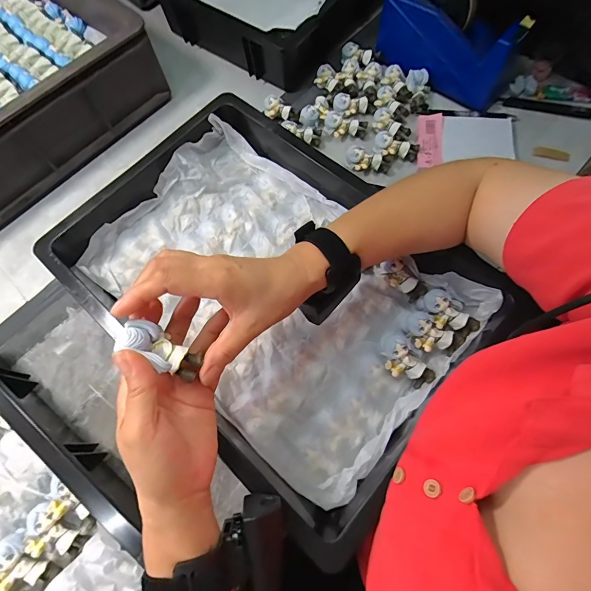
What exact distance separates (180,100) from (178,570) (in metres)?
0.581

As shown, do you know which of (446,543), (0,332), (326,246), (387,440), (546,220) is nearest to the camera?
(446,543)

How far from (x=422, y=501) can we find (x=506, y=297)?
20.0 cm

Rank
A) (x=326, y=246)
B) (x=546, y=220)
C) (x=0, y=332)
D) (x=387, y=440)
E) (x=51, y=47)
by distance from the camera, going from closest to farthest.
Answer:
(x=546, y=220), (x=326, y=246), (x=387, y=440), (x=0, y=332), (x=51, y=47)

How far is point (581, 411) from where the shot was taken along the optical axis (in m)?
0.183

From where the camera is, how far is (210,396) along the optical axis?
0.280 m

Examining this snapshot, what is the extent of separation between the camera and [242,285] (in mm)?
263

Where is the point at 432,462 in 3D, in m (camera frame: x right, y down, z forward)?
(0.097, 0.118, 0.250)

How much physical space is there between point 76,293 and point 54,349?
0.386 ft

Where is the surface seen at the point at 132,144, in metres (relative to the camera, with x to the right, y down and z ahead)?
(-0.246, -0.228, 0.536)

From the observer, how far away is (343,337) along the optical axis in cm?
39.3

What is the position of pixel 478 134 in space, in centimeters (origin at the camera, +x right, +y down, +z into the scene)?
(24.5, -21.5, 47.7)

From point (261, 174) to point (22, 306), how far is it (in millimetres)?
348

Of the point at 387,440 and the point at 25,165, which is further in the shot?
the point at 25,165

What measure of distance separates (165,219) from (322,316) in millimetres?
250

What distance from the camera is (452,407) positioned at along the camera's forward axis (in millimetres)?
252

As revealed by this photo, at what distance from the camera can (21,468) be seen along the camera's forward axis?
1.100 ft

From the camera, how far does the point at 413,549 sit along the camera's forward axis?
22.9 centimetres

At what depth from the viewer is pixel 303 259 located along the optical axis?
0.977ft

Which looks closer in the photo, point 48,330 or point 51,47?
point 48,330

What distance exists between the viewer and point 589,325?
194 millimetres

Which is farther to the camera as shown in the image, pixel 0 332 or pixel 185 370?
pixel 0 332

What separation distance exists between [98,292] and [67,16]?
17.59 inches
